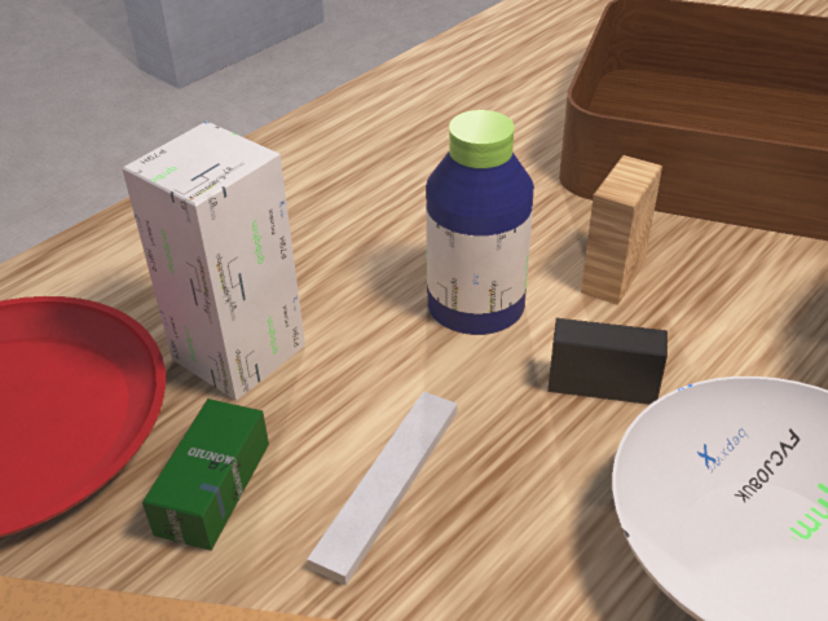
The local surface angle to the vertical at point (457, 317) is 0°.
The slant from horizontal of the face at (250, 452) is 90°.
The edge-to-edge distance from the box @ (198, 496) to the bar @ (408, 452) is 4.2 centimeters.
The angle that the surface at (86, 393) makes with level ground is 0°.
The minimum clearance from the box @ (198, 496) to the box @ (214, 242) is 2.1 centimeters.
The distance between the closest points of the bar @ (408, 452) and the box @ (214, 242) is 7.2 centimeters.
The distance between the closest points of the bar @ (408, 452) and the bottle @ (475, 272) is 5.1 centimeters.
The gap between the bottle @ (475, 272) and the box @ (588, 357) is 3.5 centimeters.
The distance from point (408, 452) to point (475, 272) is 9.6 centimeters.
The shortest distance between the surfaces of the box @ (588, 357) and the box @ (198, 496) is 13.5 centimeters.
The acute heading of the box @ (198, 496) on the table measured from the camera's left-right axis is 73°.
